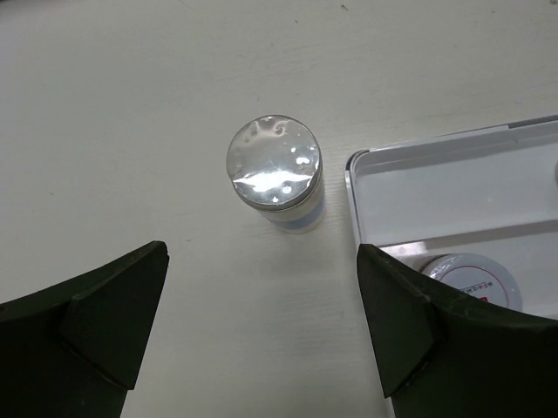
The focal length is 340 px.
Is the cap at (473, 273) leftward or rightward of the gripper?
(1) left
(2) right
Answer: 2
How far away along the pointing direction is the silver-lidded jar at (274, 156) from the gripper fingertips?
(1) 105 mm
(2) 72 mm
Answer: 2
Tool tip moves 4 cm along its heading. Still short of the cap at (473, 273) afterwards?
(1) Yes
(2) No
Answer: 2
